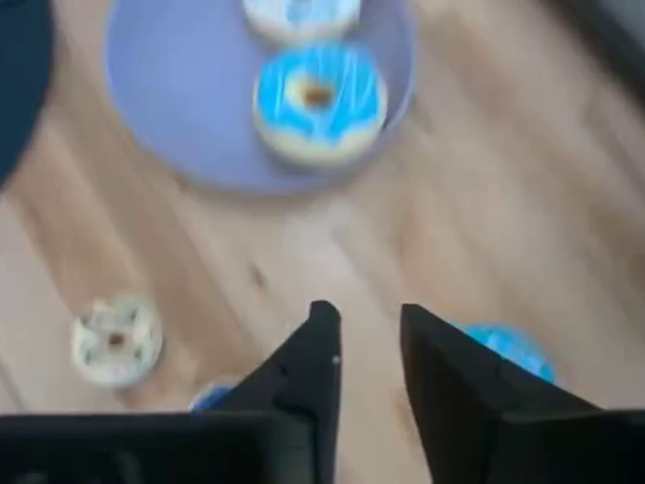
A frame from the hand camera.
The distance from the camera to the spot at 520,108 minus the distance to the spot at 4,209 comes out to 0.04 m.
